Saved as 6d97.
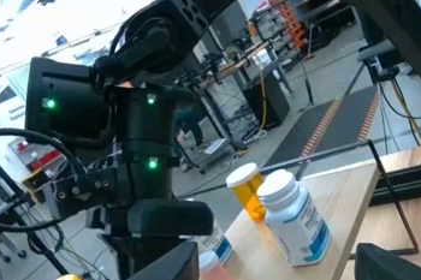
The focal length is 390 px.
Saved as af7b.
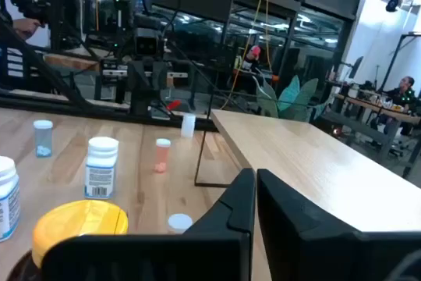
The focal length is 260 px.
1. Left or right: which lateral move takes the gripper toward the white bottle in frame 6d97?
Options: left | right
right
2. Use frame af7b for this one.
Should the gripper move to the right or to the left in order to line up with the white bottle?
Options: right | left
left
